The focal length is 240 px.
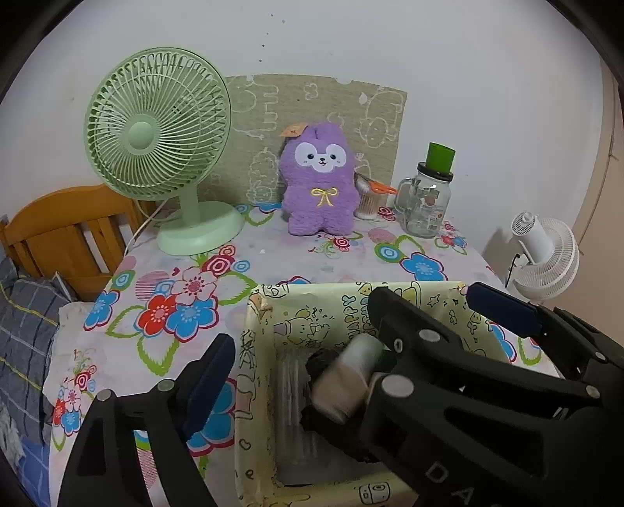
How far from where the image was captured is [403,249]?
1.348 ft

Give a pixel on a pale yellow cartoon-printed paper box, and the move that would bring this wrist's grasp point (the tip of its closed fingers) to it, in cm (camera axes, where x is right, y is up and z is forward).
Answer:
[257, 343], offset (-3.8, -1.3, 2.3)

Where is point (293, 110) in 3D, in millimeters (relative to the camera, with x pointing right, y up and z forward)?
(-41, 317, 391)

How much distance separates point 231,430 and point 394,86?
60.8cm

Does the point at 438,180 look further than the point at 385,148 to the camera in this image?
No

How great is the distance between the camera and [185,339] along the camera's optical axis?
0.240 m

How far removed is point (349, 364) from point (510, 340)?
289mm

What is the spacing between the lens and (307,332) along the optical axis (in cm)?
20.8

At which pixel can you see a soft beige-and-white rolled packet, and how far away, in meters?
[345, 376], 0.152 meters

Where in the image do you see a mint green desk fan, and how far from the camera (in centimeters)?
[156, 129], 19.2 centimeters

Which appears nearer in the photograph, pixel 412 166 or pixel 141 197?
pixel 141 197

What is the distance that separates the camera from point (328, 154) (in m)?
0.382

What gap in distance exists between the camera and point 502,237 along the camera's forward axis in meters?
0.666

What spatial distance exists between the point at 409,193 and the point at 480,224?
0.396m

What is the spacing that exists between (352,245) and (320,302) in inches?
9.29

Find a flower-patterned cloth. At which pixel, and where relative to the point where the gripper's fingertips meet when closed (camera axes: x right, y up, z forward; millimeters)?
(183, 296), offset (-176, 2, 159)

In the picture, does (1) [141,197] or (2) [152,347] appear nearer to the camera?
(2) [152,347]

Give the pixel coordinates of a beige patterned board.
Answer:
(250, 117)

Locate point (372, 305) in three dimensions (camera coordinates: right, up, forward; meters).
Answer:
(0.027, -0.016, 0.110)

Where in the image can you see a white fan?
[546,254]

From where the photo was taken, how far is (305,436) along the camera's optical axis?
15.9 cm

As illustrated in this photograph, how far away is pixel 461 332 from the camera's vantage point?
188 millimetres

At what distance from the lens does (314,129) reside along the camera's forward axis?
0.402m
